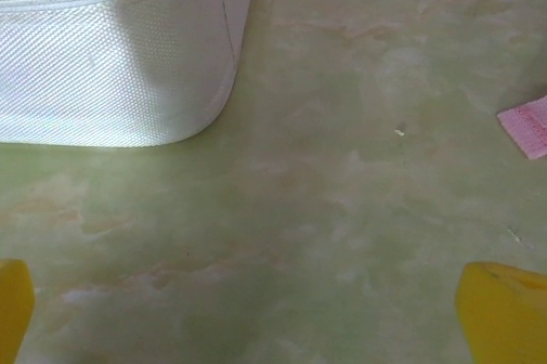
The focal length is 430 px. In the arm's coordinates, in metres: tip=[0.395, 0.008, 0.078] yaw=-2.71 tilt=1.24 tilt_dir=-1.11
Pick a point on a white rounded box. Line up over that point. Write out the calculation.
White rounded box: at (54, 5)
Going straight down, the gripper lands at: (255, 338)
Error right in the picture ≈ -0.061 m
Error up in the picture ≈ 0.075 m
Picture right, in the arm's axes = (cos(yaw), sin(yaw)) = (cos(-2.71), sin(-2.71)) = (-0.908, -0.418)
Picture up, in the arm's axes = (-sin(yaw), cos(yaw)) = (0.418, -0.908)
Move = error right × picture right + error up × picture up = -0.061 × (-0.908, -0.418) + 0.075 × (0.418, -0.908) = (0.087, -0.043) m
Goal = tip + move = (0.395, 0.008) + (0.087, -0.043) = (0.482, -0.035) m
Length of the move = √(0.087² + (-0.043)²) = 0.097 m
Lined up already (within 0.02 m)? 0.097 ≥ 0.02, so no
